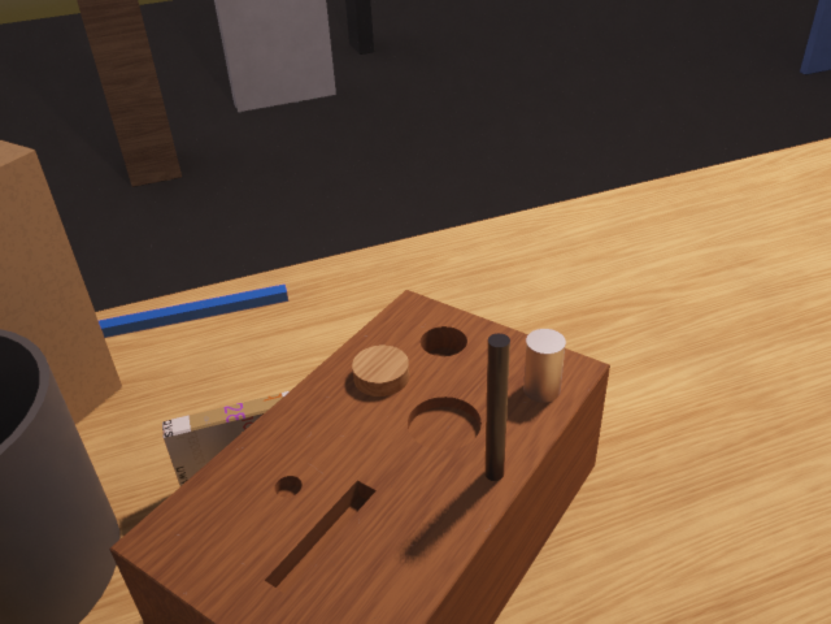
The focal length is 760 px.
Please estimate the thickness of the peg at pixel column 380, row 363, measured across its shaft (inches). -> roughly 0.8 inches
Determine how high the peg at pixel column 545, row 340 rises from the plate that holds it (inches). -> roughly 0.9 inches
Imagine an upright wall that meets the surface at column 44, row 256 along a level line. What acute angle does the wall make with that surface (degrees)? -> roughly 0°
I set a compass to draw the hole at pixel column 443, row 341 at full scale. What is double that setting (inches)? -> roughly 0.7 inches
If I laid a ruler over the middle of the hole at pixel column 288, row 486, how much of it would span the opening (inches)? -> roughly 0.4 inches
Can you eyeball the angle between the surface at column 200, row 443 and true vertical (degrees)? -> roughly 0°
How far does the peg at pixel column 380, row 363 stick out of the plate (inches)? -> roughly 0.3 inches
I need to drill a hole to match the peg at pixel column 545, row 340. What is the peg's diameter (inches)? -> roughly 0.5 inches
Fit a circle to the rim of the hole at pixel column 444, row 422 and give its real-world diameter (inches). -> roughly 1.0 inches
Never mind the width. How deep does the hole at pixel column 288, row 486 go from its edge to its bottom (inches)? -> roughly 0.2 inches
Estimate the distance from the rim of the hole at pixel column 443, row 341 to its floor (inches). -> roughly 0.5 inches
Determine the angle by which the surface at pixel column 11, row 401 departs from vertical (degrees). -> roughly 0°
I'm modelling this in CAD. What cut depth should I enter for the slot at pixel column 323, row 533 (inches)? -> roughly 0.3 inches
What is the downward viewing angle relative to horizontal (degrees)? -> roughly 37°
